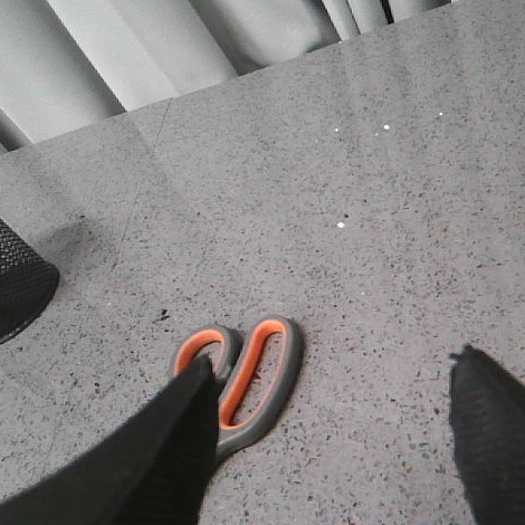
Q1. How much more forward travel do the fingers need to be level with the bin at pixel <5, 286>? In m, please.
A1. The axial distance from the jaws to the bin at pixel <5, 286> is 0.264 m.

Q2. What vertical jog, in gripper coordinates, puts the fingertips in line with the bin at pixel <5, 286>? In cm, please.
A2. The TCP, moving up or down in the end effector's frame to center on the bin at pixel <5, 286>, needs to go 9.5 cm down.

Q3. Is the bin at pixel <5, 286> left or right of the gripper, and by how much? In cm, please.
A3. Measured sideways from the fingers, the position of the bin at pixel <5, 286> is 23.5 cm to the left.

